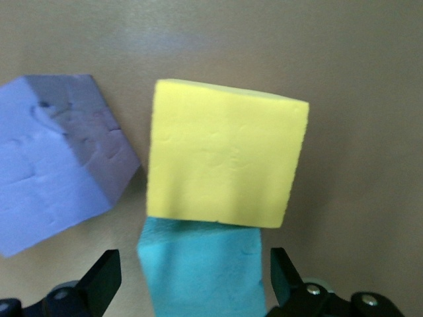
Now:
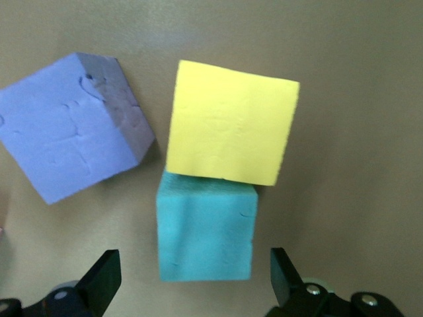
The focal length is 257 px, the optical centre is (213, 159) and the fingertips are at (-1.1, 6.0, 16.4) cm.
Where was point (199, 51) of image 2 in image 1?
[188, 64]
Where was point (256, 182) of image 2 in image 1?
[258, 225]
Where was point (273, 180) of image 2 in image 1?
[279, 222]
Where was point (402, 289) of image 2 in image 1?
out of view
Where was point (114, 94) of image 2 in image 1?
[83, 121]
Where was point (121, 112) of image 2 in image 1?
[93, 142]
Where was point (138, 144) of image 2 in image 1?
[114, 180]
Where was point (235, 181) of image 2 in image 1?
[233, 224]
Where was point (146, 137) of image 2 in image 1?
[127, 168]
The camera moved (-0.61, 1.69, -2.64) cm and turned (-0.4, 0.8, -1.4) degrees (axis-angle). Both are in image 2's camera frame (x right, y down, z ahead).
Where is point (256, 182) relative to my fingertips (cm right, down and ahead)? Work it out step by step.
In image 1: (258, 225)
Lens distortion: small
With the camera's turn undone = (258, 225) rotated by (0.4, -0.8, 1.4) degrees = (253, 224)
Shift in y = 224 - 182 = 42 px
Pixels from centre = 224 - 159 = 65 px
Depth = (focal length * move down - pixels from centre * move ahead) / shift = (257 * 1.69 - 65 * (-2.64)) / 42 = (434.33 - (-171.6)) / 42 = 605.93 / 42 = 14.4 cm
Right of the camera = (x - centre x) * depth / focal length = (256 - 213) * 14.4 / 257 = 2.4 cm
Down from the camera = (y - centre y) * depth / focal length = (182 - 159) * 14.4 / 257 = 1.3 cm
Offset = (right, down, depth) - fingertips = (2.4, 1.3, 14.4) - (-1.1, 6.0, 16.4) = (3.5, -4.7, -2.0) cm
Between the fingers? no
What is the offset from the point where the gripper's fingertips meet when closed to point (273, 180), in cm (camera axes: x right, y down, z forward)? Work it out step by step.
In image 1: (279, 222)
Lens distortion: small
With the camera's turn undone = (279, 222) rotated by (0.4, -0.8, 1.4) degrees = (274, 221)
Shift in y = 221 - 180 = 41 px
Pixels from centre = 221 - 159 = 62 px
Depth = (focal length * move down - pixels from centre * move ahead) / shift = (257 * 1.69 - 62 * (-2.64)) / 41 = (434.33 - (-163.68)) / 41 = 598.01 / 41 = 14.6 cm
Right of the camera = (x - centre x) * depth / focal length = (273 - 213) * 14.6 / 257 = 3.4 cm
Down from the camera = (y - centre y) * depth / focal length = (180 - 159) * 14.6 / 257 = 1.2 cm
Offset = (right, down, depth) - fingertips = (3.4, 1.2, 14.6) - (-1.1, 6.0, 16.4) = (4.5, -4.8, -1.8) cm
Between the fingers? no
